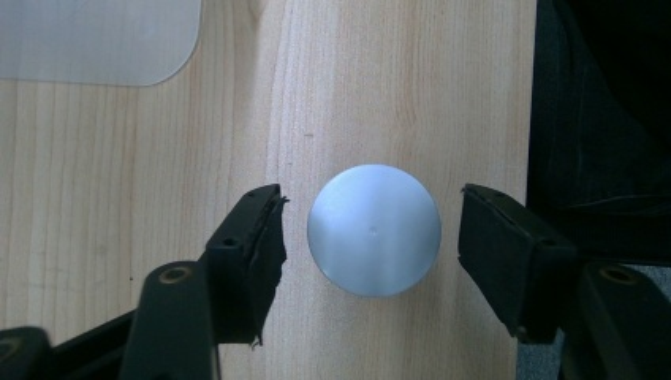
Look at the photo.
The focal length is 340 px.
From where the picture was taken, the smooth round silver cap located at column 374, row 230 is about 10 cm away.
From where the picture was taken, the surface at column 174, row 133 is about 16 cm away.
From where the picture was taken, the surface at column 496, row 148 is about 15 cm away.
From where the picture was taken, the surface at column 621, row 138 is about 24 cm away.
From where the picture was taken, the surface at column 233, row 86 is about 16 cm away.
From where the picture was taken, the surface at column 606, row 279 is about 6 cm away.
